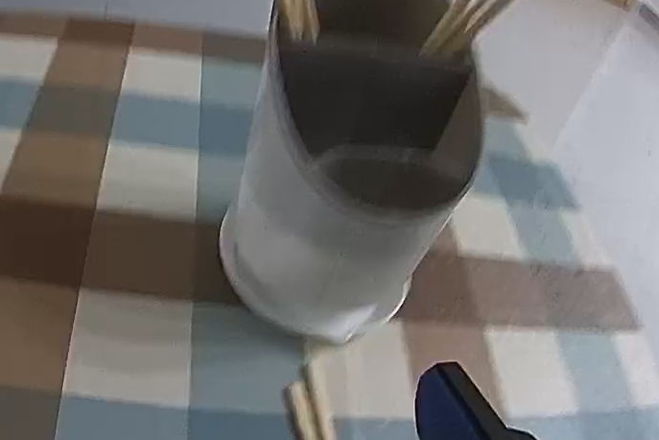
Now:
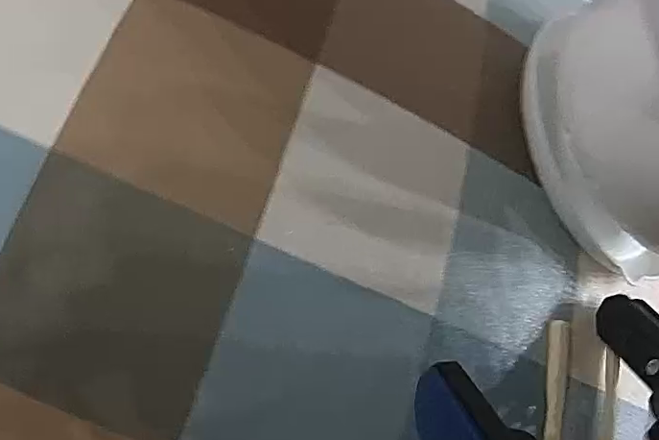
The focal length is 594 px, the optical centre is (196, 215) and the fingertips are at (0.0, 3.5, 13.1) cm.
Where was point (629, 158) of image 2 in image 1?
[277, 265]
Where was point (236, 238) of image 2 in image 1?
[51, 398]
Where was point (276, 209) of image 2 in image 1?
[71, 374]
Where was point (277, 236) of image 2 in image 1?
[74, 388]
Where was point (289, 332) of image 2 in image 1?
[93, 438]
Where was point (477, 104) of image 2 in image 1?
[194, 275]
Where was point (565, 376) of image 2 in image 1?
[316, 417]
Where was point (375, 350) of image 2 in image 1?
[152, 434]
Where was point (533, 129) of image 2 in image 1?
[231, 275]
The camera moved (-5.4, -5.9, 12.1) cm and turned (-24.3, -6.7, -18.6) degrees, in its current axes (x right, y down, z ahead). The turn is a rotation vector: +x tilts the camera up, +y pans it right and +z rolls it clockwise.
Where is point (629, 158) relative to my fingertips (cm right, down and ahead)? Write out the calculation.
Same point in image 1: (277, 265)
Lens distortion: too large to triangulate
Depth ≈ 14.9 cm
Right of the camera ≈ 13.6 cm
Down from the camera ≈ -1.8 cm
Offset = (right, down, depth) - fingertips = (13.6, -1.8, 14.9) - (0.0, 3.5, 13.1) = (13.6, -5.3, 1.8) cm
Between the fingers? no
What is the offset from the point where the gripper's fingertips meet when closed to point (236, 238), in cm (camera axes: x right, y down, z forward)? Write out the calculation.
Same point in image 1: (51, 398)
Lens distortion: too large to triangulate
Depth ≈ 16.5 cm
Right of the camera = (x - centre x) * depth / focal length = (236 - 196) * 16.5 / 594 = 1.1 cm
Down from the camera = (y - centre y) * depth / focal length = (238 - 215) * 16.5 / 594 = 0.6 cm
Offset = (right, down, depth) - fingertips = (1.1, 0.6, 16.5) - (0.0, 3.5, 13.1) = (1.1, -2.9, 3.4) cm
Between the fingers? no
